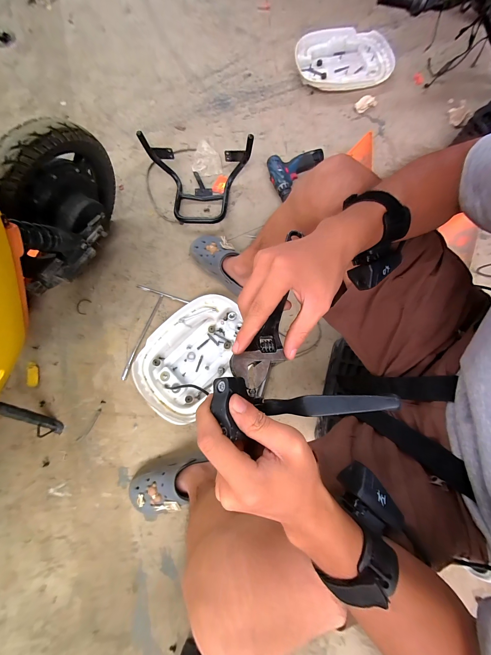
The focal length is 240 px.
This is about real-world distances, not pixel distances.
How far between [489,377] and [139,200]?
97.1cm

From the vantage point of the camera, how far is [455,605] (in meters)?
0.212

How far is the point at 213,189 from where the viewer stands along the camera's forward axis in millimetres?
809

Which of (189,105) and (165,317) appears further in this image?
(189,105)

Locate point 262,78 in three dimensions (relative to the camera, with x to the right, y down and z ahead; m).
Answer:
(0.067, -0.969, 0.916)

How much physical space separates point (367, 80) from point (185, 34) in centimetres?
75.2

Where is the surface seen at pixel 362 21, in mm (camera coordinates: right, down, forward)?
(515, -1343, 1033)

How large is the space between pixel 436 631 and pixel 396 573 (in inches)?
1.73

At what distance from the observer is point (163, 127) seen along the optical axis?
88.2 centimetres

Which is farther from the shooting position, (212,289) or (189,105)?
(189,105)

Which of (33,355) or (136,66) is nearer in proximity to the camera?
(33,355)

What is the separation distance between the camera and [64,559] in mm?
586

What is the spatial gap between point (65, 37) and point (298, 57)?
957 millimetres

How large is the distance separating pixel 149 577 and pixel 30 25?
6.599ft

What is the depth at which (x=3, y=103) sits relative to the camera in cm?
91.5

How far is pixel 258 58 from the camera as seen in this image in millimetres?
935

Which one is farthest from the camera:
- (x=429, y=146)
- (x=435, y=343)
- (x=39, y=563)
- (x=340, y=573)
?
(x=429, y=146)

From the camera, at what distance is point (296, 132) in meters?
0.863

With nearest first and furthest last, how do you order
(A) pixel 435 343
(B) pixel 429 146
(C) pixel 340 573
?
(C) pixel 340 573 < (A) pixel 435 343 < (B) pixel 429 146

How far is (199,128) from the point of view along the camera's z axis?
0.873 m

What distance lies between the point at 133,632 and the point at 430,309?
929mm

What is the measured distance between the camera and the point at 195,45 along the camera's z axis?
3.103 ft

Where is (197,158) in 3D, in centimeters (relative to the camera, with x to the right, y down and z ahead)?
(-16.9, -59.1, 82.5)
